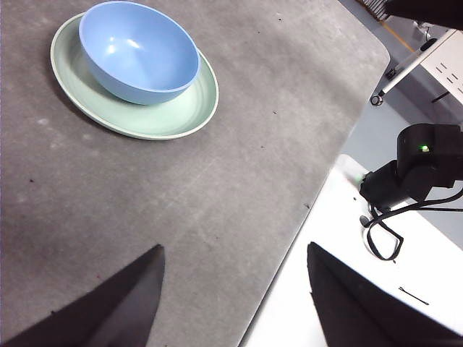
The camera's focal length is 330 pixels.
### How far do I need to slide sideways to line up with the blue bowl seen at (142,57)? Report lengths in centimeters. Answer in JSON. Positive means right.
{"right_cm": -12.6}

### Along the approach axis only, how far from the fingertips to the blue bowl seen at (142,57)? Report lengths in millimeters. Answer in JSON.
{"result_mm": 356}

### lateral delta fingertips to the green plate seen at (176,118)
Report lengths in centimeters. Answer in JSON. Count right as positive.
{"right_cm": -7.9}

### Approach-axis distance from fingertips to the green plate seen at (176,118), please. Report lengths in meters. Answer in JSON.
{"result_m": 0.312}

